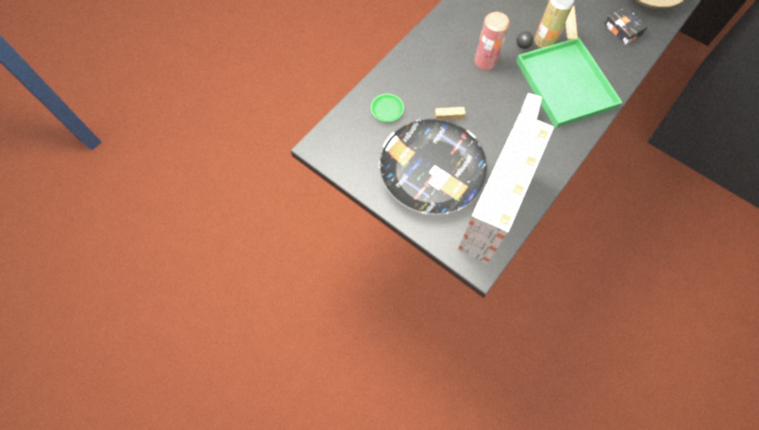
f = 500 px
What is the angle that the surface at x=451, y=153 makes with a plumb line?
90°
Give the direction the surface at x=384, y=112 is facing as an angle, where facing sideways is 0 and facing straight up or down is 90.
90°
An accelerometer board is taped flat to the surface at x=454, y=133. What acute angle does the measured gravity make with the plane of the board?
57°
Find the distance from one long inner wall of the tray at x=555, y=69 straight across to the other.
6 in
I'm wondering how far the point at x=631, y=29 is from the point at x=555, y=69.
8 in
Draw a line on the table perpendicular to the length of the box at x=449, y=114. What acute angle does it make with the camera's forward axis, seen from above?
4°
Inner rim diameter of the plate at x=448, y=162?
9 in
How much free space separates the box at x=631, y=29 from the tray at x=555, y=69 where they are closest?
4 in
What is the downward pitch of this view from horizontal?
67°
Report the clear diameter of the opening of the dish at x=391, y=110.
3 in
